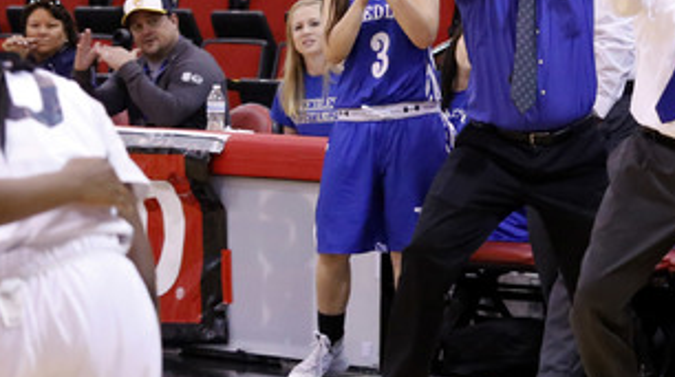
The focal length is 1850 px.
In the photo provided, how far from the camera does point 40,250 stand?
123 inches

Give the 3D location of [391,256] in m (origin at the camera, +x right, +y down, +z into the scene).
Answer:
(0.23, 0.29, 7.76)

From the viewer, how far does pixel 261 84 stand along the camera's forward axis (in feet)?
34.3

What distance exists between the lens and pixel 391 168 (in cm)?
747

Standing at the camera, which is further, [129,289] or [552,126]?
[552,126]

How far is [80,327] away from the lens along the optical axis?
3060 mm

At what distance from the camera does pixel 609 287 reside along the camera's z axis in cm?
570

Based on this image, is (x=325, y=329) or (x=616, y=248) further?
(x=325, y=329)

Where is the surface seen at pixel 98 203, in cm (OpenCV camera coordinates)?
(-40, 3, 310)

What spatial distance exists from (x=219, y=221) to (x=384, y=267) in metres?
0.91

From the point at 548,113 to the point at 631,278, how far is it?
0.76 metres

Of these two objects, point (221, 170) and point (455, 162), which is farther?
point (221, 170)

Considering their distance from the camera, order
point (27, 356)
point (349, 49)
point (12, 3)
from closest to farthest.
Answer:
point (27, 356), point (349, 49), point (12, 3)

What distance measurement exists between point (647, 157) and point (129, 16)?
12.3ft

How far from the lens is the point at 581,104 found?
626cm

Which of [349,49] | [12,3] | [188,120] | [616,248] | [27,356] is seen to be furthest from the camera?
[12,3]

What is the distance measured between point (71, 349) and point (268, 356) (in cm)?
541

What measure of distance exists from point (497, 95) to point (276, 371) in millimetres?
2455

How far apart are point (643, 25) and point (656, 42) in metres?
0.08

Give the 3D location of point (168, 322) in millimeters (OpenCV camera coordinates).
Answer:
(-778, 621, 8629)

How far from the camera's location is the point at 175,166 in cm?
844

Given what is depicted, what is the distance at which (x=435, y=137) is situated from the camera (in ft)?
24.6

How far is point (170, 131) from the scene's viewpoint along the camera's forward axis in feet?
28.0
